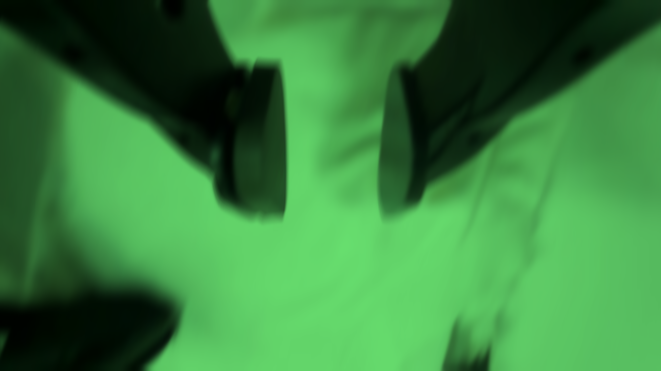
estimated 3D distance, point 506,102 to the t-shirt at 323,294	0.157 metres
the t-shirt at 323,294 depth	0.201 metres
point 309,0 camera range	0.185 metres
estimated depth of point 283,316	0.202 metres
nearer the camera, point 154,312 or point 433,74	Point 433,74
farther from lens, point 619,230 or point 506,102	Point 619,230
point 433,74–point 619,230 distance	0.181 metres
